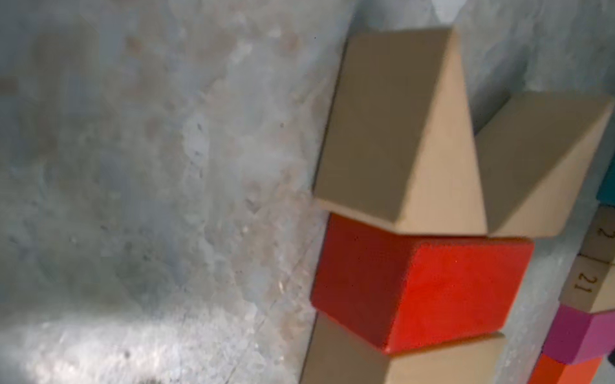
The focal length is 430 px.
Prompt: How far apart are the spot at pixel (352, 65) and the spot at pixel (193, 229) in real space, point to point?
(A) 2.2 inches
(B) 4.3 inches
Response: A

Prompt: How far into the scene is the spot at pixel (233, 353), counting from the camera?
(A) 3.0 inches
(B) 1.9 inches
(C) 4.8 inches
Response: C

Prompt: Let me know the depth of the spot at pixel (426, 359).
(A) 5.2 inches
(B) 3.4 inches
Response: A

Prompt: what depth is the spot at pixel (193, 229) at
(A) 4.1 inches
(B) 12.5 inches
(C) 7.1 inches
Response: A

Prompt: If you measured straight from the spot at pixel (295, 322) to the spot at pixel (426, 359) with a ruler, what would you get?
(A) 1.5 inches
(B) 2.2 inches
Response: A

